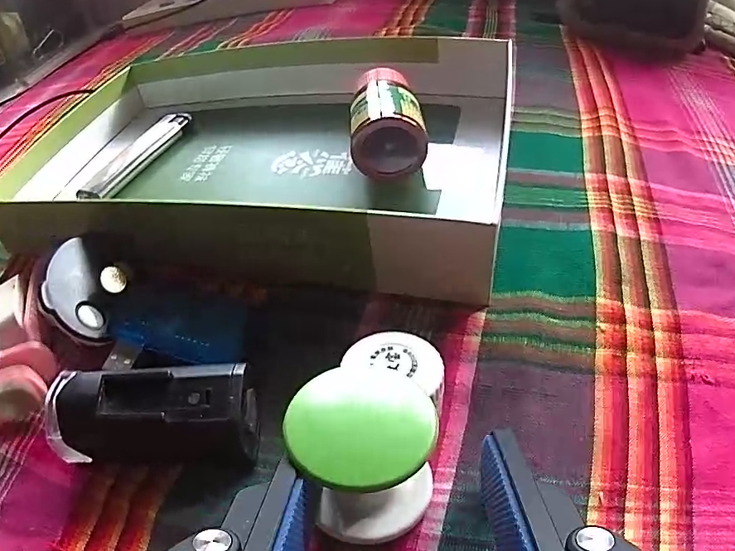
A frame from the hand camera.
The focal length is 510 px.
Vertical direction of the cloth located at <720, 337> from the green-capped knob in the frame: up
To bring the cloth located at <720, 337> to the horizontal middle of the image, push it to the left.
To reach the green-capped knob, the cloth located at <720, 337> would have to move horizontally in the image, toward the left.
